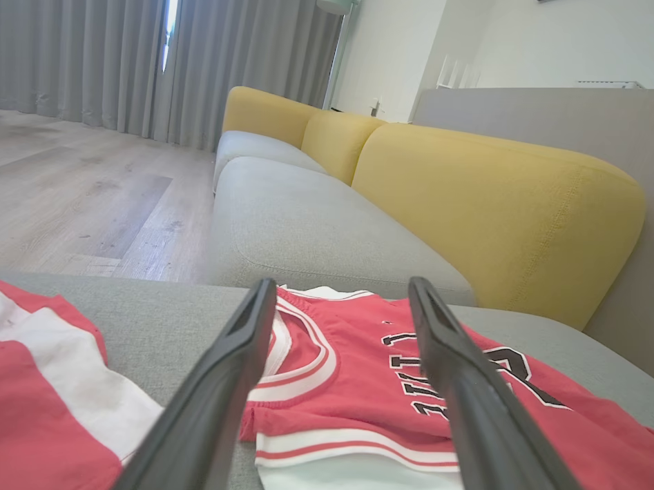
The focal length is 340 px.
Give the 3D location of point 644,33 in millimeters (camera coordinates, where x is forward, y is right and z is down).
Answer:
(1046, 1047, -703)

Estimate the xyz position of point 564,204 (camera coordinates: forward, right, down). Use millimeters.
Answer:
(663, 483, -83)

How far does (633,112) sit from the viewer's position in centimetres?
81.4

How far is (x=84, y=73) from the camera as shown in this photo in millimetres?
2916

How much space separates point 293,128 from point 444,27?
1281 millimetres

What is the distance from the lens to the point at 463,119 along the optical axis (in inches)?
57.19

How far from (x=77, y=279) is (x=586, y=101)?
1.252 m

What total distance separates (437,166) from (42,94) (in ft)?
11.347

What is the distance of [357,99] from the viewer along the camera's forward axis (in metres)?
2.621

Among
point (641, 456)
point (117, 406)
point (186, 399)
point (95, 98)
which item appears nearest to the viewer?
point (186, 399)

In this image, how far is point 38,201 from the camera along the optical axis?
1345mm

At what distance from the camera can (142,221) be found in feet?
4.663

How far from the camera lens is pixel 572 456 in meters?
0.228

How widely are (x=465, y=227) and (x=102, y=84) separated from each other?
3.410 meters

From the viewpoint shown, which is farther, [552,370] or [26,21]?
[26,21]

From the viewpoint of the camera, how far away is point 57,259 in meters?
1.012

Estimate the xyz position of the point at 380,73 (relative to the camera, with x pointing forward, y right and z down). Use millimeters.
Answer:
(2295, 364, -1150)

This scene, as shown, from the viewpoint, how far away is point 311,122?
8.472 feet

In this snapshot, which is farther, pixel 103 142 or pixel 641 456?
pixel 103 142

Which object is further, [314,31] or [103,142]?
[314,31]

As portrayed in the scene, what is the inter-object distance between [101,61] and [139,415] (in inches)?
144.70

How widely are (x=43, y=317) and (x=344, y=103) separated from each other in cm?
297.5

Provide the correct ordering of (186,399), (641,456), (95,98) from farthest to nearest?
(95,98)
(641,456)
(186,399)
